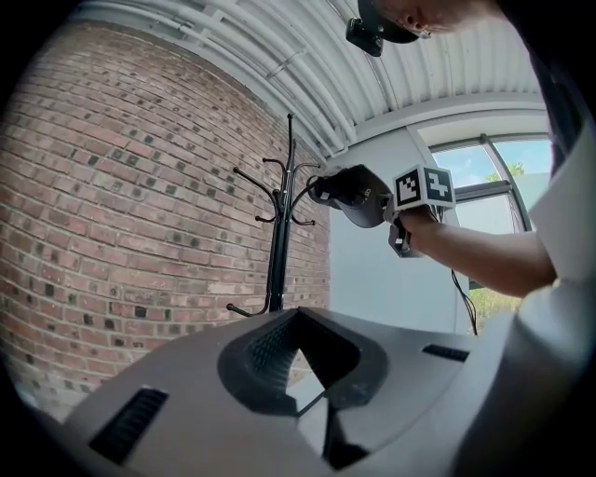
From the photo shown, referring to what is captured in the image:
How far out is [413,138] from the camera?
1.089 metres

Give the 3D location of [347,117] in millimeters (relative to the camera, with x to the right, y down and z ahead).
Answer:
(614, -1497, 1366)

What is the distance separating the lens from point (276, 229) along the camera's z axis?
46.2 cm

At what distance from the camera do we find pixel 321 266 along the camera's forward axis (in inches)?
49.52

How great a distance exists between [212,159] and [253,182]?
0.342 meters

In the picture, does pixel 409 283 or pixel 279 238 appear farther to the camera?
pixel 409 283

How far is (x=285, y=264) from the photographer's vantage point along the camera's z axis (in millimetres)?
441

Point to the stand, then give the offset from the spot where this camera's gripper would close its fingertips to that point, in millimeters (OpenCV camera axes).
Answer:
(277, 252), offset (-72, -8, 330)

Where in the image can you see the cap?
[358,195]

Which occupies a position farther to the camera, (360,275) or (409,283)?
(360,275)

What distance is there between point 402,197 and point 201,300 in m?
0.721

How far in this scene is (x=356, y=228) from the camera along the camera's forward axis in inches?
53.20

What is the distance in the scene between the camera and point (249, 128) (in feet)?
2.598

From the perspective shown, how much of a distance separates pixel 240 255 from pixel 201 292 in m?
0.247

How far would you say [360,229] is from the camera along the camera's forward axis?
4.333 feet

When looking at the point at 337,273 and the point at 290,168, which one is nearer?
the point at 290,168

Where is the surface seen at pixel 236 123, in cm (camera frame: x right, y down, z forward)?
(-39.9, -74.2, 70.9)

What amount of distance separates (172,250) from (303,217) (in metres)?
0.901

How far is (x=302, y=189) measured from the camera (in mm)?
1184
